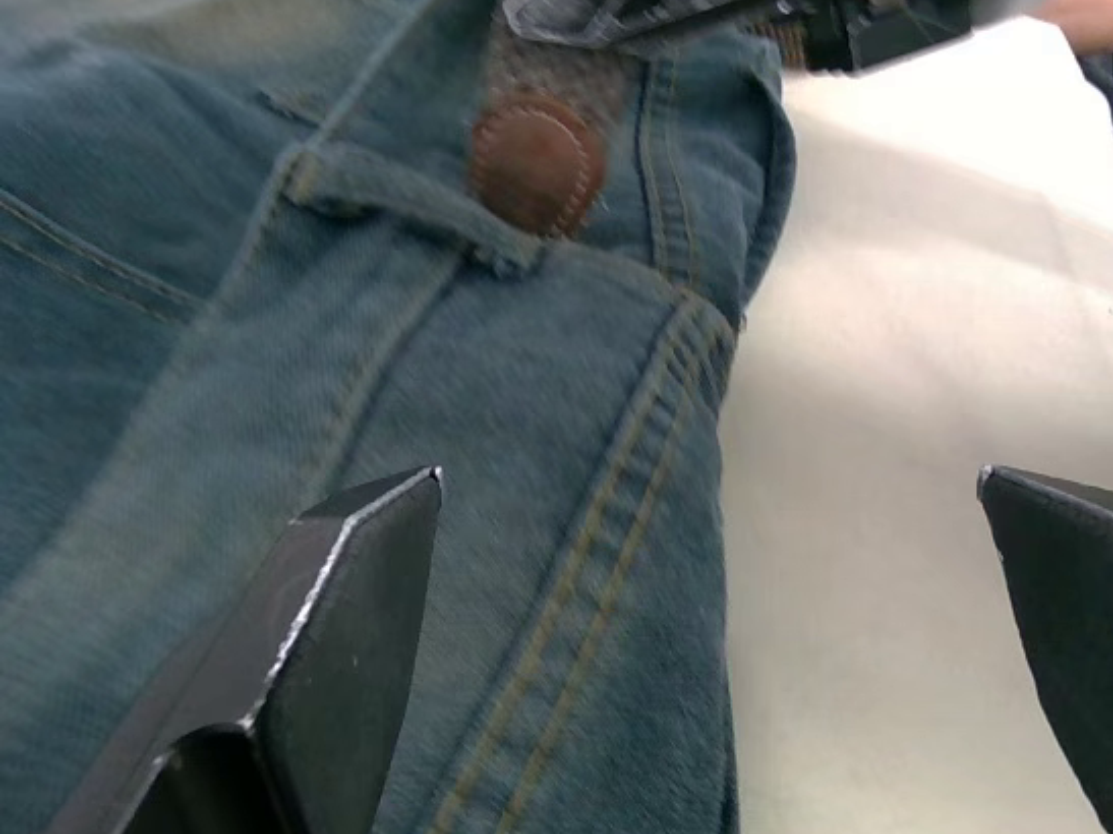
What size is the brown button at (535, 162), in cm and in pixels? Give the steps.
Physical size ≈ 3.2 cm
Opposite edges: (475, 129), (596, 196)
Apparent size = √((596 - 475)² + (196 - 129)²) = 138 px
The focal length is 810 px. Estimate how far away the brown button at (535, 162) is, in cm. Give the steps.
Distance = focal length × physical size / apparent size = 810 × 3.2 / 138 = 18.8 cm
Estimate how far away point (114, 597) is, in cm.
12.7
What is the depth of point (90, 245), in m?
0.177
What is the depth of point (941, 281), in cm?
27.4
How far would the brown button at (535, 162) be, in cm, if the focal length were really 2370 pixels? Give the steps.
Distance = focal length × physical size / apparent size = 2370 × 3.2 / 138 = 55.0 cm
